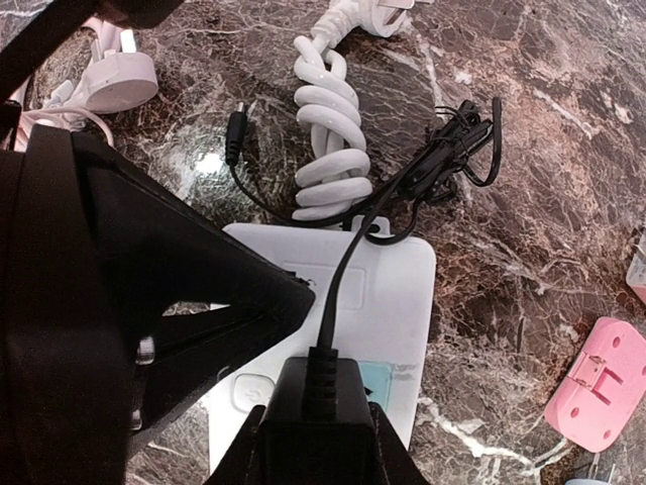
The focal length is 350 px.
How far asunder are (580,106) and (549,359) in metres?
0.13

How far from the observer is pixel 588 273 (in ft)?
0.45

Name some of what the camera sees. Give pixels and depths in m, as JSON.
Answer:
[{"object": "white power strip", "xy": [344, 313], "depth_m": 0.114}, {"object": "black plug", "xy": [322, 399], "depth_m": 0.079}, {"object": "table", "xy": [525, 163], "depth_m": 0.140}]

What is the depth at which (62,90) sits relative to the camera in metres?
0.13

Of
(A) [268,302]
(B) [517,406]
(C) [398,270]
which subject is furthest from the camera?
(B) [517,406]

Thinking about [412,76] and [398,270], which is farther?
[412,76]

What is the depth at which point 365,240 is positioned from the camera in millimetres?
114

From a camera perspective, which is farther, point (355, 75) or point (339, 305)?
point (355, 75)

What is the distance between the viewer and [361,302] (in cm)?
11.3

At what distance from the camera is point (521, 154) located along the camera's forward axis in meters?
0.14

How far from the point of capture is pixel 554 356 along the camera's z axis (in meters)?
0.14

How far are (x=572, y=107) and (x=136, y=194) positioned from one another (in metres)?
0.20

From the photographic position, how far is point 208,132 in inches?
5.89

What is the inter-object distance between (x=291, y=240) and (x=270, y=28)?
112mm

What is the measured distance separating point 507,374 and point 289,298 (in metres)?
0.12

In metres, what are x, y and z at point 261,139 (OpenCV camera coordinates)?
(-0.023, -0.046, 0.148)

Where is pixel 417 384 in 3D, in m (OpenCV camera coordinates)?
(0.037, 0.050, 0.112)

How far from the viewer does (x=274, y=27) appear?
14.9cm
